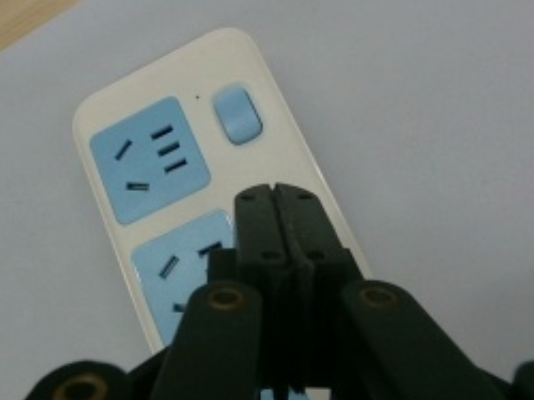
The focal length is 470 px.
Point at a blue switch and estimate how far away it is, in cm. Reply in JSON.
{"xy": [238, 114], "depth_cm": 15.1}
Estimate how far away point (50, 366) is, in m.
0.178
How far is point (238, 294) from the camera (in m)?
0.074
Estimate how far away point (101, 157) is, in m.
0.158
